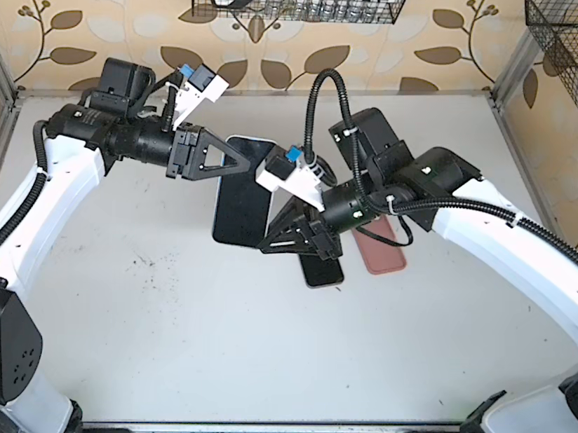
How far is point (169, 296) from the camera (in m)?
0.918
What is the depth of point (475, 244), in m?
0.513
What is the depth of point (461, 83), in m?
1.239
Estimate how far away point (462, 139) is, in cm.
114.2
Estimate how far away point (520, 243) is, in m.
0.487
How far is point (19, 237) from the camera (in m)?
0.478
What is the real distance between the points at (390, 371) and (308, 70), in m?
0.674
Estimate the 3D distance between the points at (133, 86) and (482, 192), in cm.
41.6
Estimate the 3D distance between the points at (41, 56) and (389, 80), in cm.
81.7
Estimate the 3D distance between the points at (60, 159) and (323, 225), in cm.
31.6
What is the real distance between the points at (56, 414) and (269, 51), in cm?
83.1
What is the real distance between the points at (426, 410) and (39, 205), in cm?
69.0
